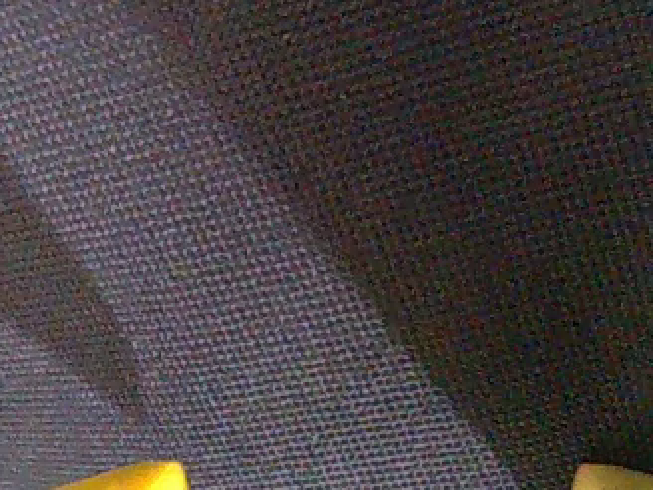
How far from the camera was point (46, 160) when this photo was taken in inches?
3.84

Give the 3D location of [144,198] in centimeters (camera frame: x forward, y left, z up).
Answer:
(9.6, 2.2, 0.6)

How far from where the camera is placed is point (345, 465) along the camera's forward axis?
10.1 cm

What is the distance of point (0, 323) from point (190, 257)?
34mm

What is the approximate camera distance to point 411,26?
79 mm

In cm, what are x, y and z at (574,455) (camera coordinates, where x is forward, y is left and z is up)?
(9.2, -3.0, -2.5)

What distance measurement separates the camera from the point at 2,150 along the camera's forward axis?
98mm

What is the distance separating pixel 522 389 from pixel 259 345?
32 millimetres

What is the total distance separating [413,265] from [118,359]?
4.4 centimetres

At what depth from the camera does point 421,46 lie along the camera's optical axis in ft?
0.261

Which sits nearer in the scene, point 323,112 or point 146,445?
point 323,112

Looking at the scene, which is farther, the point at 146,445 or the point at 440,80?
the point at 146,445

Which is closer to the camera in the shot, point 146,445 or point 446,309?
point 446,309

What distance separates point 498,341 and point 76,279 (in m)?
0.055

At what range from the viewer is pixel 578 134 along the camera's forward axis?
0.076 m

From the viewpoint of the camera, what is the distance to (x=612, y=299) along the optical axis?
0.082 metres

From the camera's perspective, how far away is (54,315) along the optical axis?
4.28 inches

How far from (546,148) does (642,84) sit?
0.011m

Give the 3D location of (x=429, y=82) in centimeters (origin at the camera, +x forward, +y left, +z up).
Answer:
(8.1, -1.1, 1.7)

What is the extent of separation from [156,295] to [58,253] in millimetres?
14

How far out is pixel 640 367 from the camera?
8.4 centimetres
